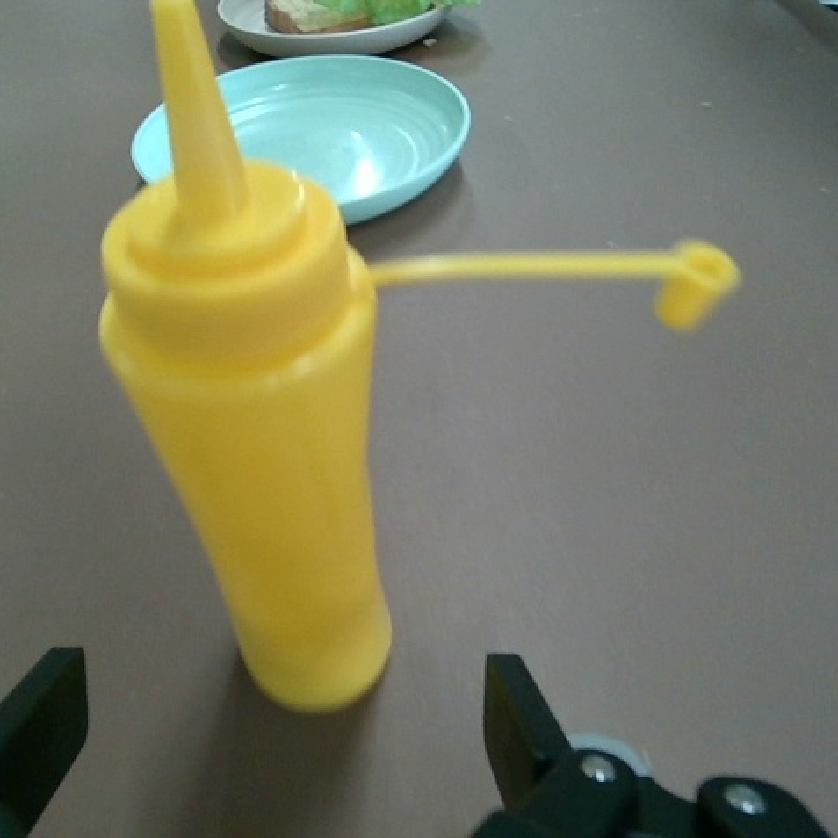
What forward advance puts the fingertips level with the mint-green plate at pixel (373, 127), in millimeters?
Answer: 293 millimeters.
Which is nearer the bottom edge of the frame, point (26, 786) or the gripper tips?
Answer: Point (26, 786).
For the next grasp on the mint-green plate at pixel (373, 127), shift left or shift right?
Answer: Right.
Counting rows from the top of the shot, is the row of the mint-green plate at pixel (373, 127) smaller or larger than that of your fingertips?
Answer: Smaller.
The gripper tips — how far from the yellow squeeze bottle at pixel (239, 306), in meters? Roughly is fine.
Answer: 0.10 meters.
